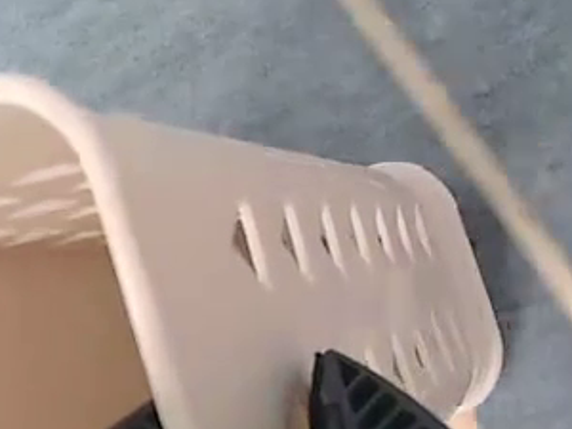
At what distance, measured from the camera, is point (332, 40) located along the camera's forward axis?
0.28 m

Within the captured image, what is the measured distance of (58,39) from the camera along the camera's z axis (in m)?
0.32

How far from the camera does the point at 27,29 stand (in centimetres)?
32.5

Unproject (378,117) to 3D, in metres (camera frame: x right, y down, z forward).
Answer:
(0.029, -0.030, 0.266)

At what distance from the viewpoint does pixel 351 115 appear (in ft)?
0.89

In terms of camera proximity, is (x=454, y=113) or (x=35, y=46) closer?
(x=454, y=113)

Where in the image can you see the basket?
[2,355]

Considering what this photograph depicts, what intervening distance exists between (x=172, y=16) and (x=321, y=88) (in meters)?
0.06

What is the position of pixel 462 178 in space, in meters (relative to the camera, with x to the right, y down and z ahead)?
(0.052, -0.011, 0.252)

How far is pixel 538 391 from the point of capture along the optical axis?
0.23 meters

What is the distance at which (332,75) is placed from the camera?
27.4 cm

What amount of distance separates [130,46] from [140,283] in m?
0.22

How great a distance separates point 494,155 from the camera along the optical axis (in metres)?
0.25

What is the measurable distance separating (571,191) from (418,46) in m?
0.07

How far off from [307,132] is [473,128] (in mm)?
53

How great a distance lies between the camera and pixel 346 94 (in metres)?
0.27
